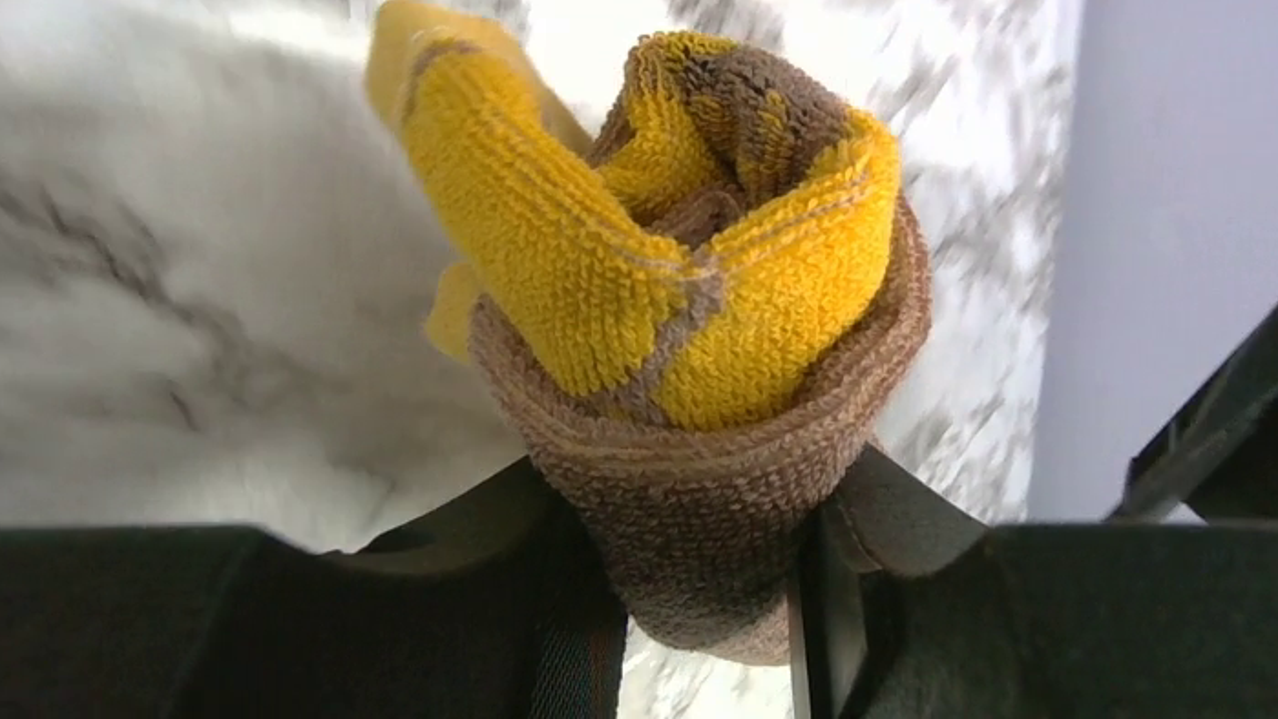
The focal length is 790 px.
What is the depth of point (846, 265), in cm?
8.4
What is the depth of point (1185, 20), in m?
0.729
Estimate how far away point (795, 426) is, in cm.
8.3
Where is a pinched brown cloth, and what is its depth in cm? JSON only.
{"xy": [683, 309], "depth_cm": 7.7}
